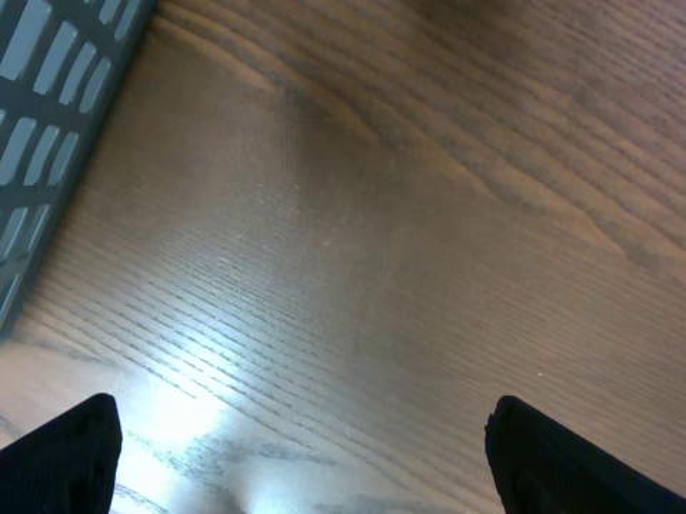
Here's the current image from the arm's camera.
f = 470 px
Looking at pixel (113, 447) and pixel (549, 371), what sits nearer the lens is pixel (113, 447).
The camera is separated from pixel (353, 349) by 275 mm.
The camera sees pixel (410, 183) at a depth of 269 mm.
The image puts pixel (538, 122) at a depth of 274 mm.
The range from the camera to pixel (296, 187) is 263 mm.
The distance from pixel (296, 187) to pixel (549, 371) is 186 mm.
